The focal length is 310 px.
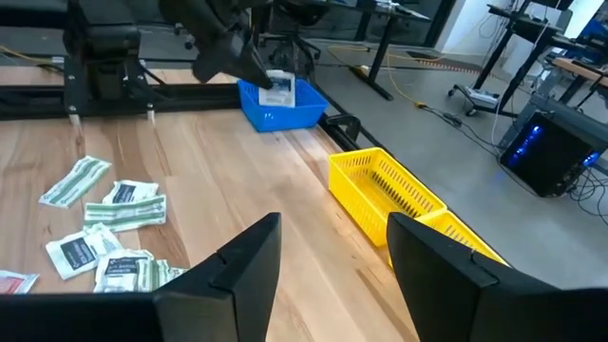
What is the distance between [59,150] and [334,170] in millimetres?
385

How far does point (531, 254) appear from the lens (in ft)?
5.813

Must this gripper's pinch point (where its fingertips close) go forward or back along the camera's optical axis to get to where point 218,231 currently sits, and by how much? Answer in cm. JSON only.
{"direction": "forward", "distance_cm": 27.1}

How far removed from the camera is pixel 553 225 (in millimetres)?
2041

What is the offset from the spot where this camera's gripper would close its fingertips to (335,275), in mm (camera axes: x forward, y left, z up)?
(262, -20, -107)

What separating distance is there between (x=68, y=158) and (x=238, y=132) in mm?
251

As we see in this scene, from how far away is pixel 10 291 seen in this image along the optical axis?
27.4 cm

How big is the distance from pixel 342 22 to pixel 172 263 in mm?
4529

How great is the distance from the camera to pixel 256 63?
0.381 m

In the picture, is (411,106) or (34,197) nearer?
(34,197)

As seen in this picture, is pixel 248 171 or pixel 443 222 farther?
pixel 248 171

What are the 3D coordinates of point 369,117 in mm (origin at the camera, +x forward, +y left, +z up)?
(2647, -505, 469)

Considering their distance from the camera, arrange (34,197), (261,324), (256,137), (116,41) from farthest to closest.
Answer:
(256,137)
(116,41)
(34,197)
(261,324)

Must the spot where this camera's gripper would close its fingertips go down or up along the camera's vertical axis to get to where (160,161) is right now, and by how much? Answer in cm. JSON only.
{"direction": "up", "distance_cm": 3.3}

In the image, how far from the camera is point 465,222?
185.5 cm

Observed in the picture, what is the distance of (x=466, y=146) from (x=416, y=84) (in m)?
1.265

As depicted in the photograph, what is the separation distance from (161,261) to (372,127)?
2.345m

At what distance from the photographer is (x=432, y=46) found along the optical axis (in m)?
4.831

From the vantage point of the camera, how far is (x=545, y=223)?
6.696 feet

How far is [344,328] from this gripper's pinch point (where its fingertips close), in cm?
26.0

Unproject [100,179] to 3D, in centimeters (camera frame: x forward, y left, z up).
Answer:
(39.9, 27.4, -0.9)

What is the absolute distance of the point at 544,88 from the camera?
2674 millimetres

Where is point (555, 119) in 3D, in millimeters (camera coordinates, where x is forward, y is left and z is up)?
(2230, -1792, 386)

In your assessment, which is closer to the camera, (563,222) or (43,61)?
(43,61)

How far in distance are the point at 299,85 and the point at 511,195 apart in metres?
2.179

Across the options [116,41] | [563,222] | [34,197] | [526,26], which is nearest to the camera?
[34,197]

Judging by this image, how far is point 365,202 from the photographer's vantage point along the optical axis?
0.405 m
